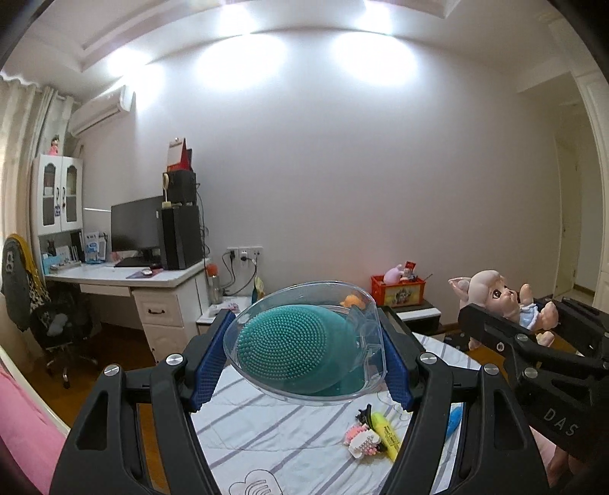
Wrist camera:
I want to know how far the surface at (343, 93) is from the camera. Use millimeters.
1367 mm
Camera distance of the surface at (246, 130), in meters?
1.413 m
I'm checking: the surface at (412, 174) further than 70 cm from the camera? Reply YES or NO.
YES
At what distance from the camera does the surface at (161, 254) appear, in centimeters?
119.4 cm
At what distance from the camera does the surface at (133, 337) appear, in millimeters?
1661 mm
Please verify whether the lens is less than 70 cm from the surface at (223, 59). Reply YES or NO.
NO
